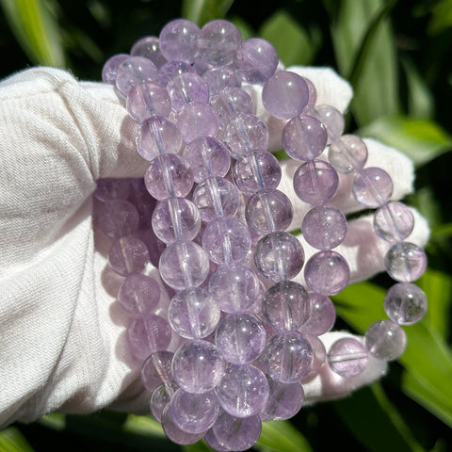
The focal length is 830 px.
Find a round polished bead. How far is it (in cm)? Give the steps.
Position in the image: (198, 366)
Opposite edges: (194, 393), (201, 341)
Apparent size = sqrt((201 - 194)**2 + (393 - 341)**2) = 52 px
True size ~ 1.1 cm
Depth = focal length * true size / apparent size = 830 * 1.1 / 52 = 17.6 cm
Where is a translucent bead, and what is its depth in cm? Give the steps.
Position in the image: (193, 313)
Opposite edges: (173, 297), (214, 330)
Apparent size = sqrt((214 - 173)**2 + (330 - 297)**2) = 53 px
True size ~ 1.1 cm
Depth = focal length * true size / apparent size = 830 * 1.1 / 53 = 17.2 cm
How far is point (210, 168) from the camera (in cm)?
18.5
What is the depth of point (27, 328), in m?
0.183
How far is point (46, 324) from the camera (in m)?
0.184
